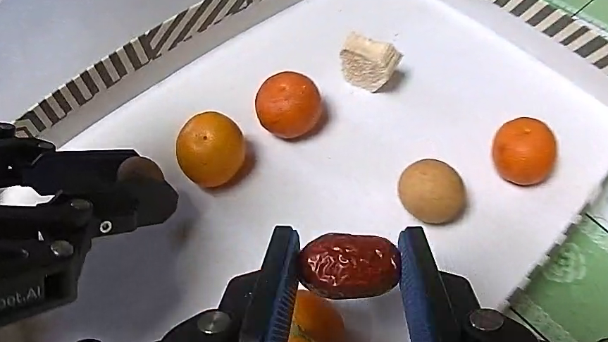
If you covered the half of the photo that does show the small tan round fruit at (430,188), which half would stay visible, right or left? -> Left.
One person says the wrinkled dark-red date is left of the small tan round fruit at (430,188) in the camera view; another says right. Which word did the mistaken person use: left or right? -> Right.
